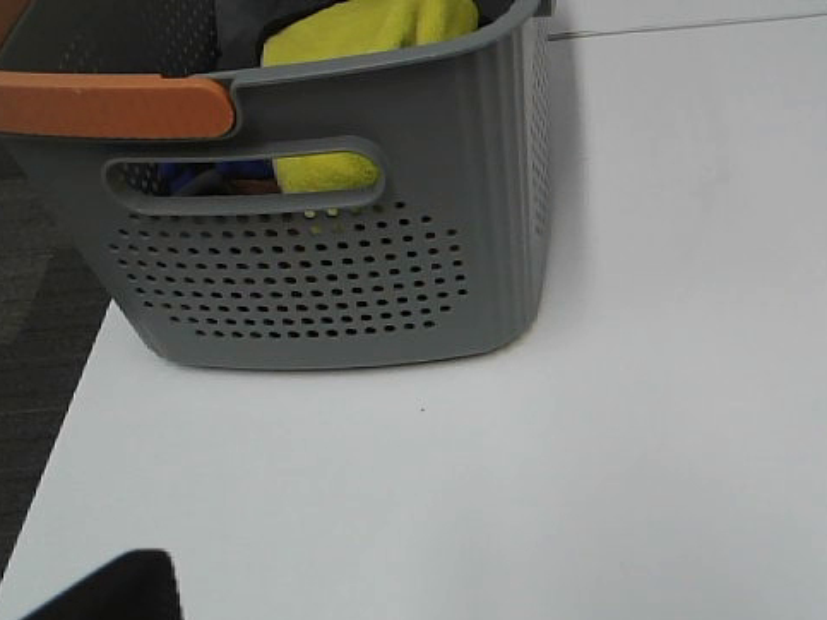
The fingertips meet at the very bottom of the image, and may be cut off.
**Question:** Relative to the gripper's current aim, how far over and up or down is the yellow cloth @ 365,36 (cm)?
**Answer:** left by 7.3; up by 8.0

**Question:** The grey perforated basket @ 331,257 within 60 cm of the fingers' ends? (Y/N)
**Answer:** Y

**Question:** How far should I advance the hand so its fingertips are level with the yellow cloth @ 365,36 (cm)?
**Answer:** 41.1

